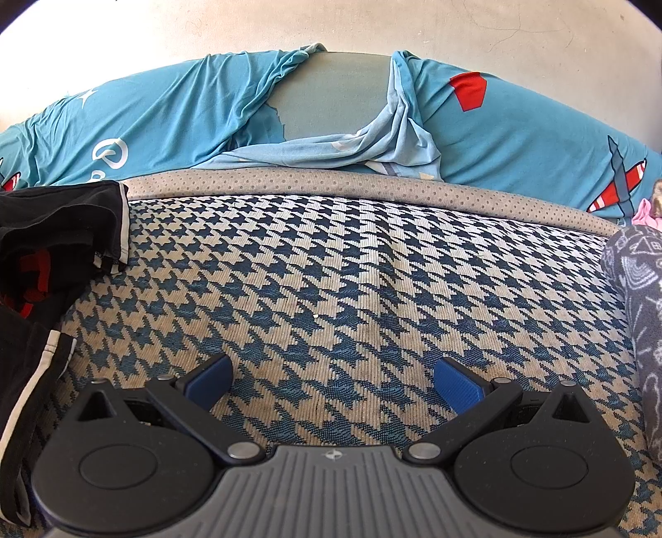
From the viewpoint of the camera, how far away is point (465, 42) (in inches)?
12.09

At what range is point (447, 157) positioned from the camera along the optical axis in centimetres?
31.5

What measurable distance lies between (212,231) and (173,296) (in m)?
0.080

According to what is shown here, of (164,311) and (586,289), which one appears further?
(586,289)

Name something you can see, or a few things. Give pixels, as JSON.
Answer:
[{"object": "grey patterned cloth", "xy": [637, 290]}]

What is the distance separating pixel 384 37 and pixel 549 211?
0.319 m

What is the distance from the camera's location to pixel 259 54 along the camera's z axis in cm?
28.9

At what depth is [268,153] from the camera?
1.002 ft

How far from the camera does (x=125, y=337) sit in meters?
0.157

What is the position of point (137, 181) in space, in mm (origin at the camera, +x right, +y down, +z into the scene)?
(-245, -133, 315)

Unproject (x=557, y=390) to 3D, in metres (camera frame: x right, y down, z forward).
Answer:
(0.068, 0.031, 0.072)

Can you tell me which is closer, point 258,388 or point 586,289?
point 258,388

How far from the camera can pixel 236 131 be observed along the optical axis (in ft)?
1.007

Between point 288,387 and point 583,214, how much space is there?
424 mm

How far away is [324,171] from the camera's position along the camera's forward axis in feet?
1.003

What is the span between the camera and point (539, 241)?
26.3 cm

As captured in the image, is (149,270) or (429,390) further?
(149,270)

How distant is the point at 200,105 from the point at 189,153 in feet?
0.202
